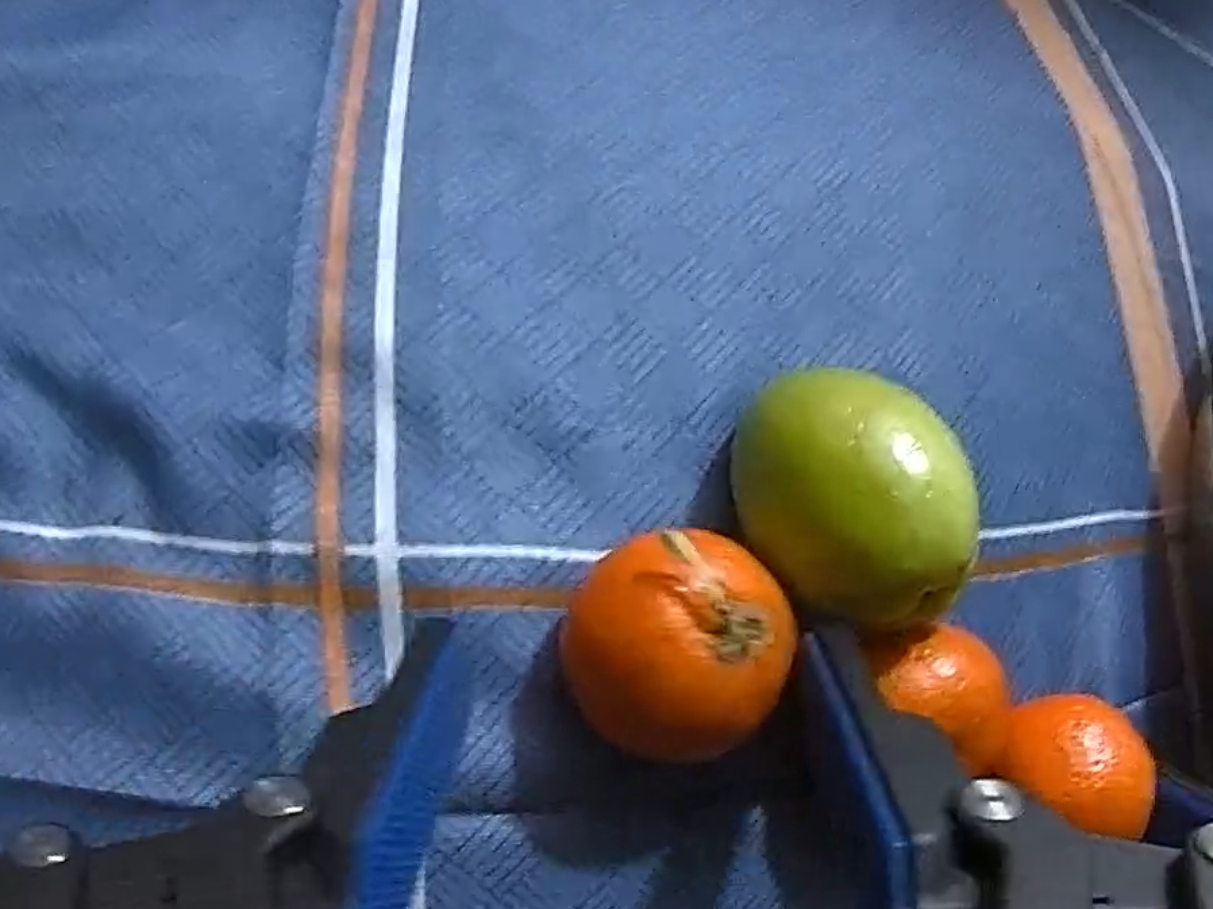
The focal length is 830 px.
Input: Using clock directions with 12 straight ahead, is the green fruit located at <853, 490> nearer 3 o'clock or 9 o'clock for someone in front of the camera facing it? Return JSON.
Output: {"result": "9 o'clock"}
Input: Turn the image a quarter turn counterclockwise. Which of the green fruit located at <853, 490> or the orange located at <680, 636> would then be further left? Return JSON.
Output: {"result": "the green fruit"}
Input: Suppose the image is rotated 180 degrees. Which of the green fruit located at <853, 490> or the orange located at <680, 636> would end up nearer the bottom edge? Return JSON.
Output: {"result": "the green fruit"}
